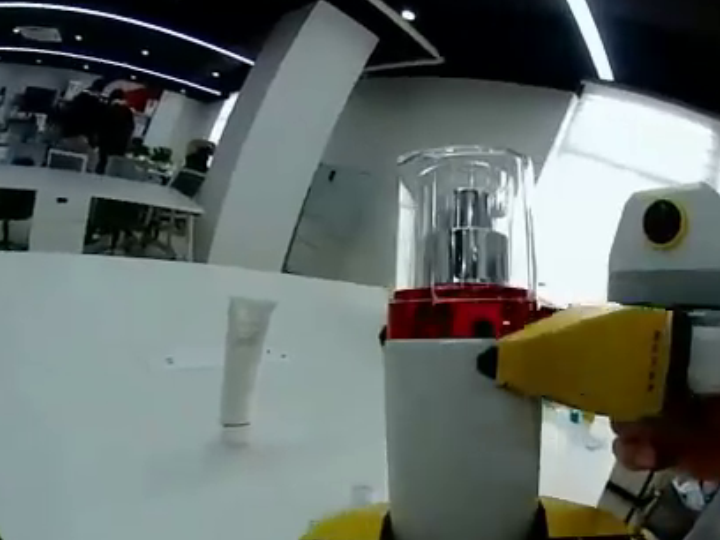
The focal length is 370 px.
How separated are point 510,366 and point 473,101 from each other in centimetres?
331.7

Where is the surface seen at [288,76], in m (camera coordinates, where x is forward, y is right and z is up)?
(2.508, -0.611, 1.445)

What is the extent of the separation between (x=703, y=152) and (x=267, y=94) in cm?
306.6

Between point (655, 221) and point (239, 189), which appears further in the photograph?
point (239, 189)

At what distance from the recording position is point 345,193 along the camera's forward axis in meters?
3.616

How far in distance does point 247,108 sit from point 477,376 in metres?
3.021

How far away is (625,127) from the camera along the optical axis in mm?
2050

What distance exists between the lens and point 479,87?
9.487 feet

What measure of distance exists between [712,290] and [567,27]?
9.334 ft

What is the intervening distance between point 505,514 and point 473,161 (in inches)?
3.33

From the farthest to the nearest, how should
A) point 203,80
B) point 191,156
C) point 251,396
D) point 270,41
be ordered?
1. point 203,80
2. point 191,156
3. point 270,41
4. point 251,396

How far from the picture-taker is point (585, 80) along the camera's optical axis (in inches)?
89.26

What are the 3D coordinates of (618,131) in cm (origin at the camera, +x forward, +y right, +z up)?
(208.4, 174.4, 110.2)

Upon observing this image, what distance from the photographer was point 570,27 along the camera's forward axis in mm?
1944

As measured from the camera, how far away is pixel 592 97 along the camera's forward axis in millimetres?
2248

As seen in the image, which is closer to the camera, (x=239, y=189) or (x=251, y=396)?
(x=251, y=396)

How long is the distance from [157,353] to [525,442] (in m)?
0.609

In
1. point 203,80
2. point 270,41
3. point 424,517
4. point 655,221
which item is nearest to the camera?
point 424,517

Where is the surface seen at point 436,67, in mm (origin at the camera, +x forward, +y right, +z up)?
(3234, 610, 2008)

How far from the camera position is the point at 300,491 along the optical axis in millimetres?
362

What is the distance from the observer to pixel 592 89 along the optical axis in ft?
7.360

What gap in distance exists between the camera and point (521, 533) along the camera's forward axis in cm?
6.8

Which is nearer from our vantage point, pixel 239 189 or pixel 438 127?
pixel 239 189
